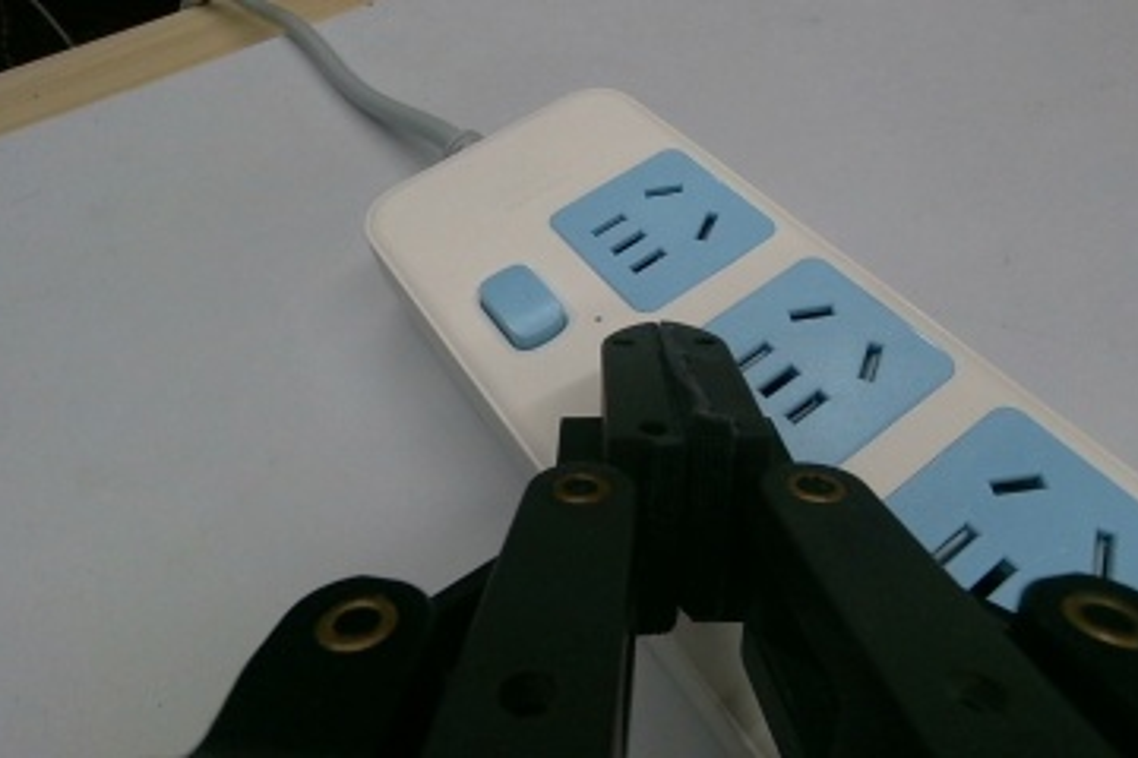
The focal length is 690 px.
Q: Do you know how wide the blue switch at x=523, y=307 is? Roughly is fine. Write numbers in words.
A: One centimetre.
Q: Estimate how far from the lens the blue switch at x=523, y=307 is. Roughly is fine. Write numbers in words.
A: Thirteen centimetres.
